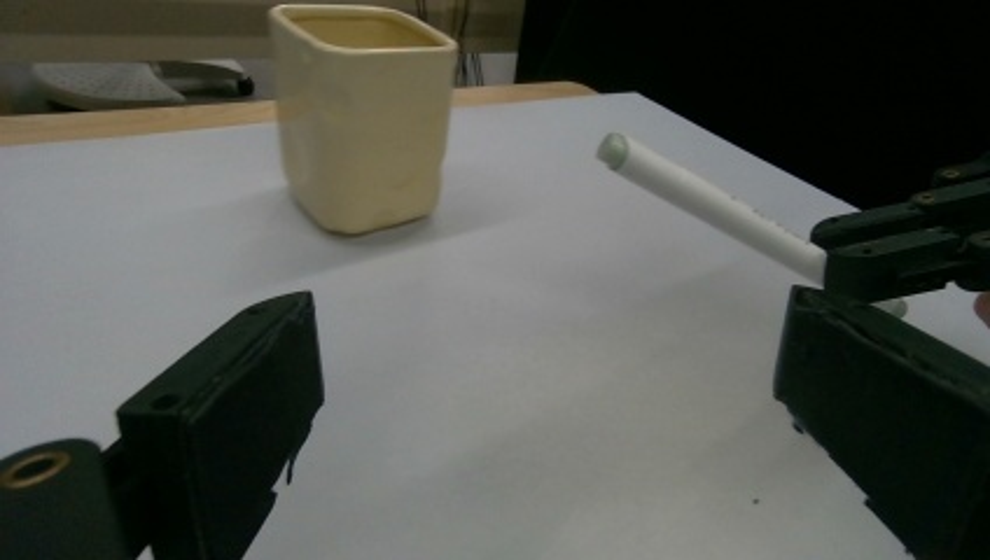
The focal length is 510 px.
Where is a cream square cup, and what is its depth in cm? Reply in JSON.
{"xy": [360, 110], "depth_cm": 25.0}
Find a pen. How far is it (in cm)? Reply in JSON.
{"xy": [701, 199], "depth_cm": 18.0}
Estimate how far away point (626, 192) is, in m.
0.42
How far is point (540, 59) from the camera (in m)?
1.49
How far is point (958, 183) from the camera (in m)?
0.20
